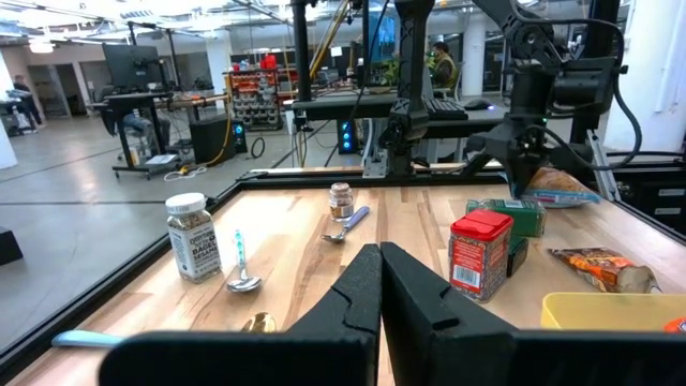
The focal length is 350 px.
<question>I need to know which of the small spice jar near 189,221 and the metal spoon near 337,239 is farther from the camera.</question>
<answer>The metal spoon is the farther one.</answer>
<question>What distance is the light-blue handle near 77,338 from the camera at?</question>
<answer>Around 34.4 centimetres.</answer>
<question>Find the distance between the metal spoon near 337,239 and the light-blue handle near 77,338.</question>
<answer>Looks like 32.0 centimetres.</answer>
